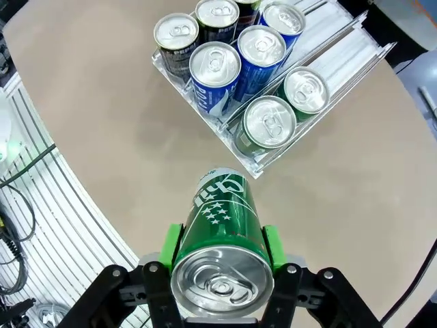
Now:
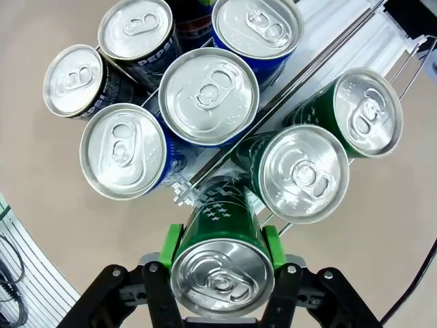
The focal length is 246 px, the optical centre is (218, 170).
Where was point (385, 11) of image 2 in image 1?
[362, 27]
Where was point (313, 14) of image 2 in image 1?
[313, 25]
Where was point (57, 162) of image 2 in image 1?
[114, 107]
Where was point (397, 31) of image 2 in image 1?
[370, 41]
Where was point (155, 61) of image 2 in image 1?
[227, 31]
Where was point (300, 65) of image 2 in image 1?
[301, 58]
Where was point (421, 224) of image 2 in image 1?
[394, 181]
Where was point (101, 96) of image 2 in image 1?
[194, 43]
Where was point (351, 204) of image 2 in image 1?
[336, 154]
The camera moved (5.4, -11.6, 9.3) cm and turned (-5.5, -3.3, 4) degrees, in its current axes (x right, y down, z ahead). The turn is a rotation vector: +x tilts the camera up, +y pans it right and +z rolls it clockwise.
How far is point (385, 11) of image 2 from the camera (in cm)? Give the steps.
Match in image 1: (362, 27)
Lens distortion: too large to triangulate
Depth ~ 23.4 cm
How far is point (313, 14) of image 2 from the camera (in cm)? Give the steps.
Match in image 1: (313, 25)
Lens distortion: too large to triangulate
Depth ~ 24.3 cm
